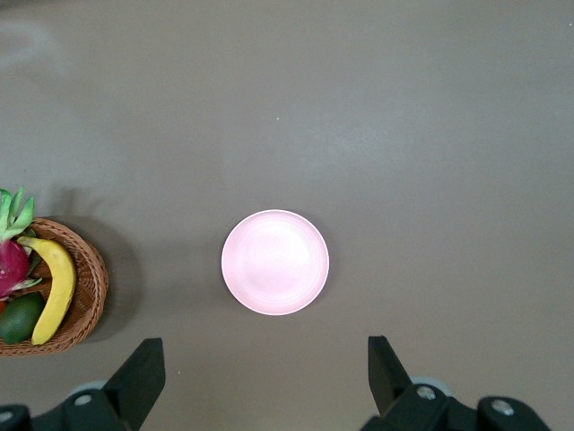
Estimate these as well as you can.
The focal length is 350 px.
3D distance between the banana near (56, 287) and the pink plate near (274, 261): 38.9 cm
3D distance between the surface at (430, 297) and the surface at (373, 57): 46.4 cm
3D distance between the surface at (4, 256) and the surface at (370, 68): 70.5 cm
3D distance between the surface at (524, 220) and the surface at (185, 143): 65.8 cm
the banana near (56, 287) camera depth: 60.5 cm
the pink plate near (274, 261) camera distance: 65.7 cm
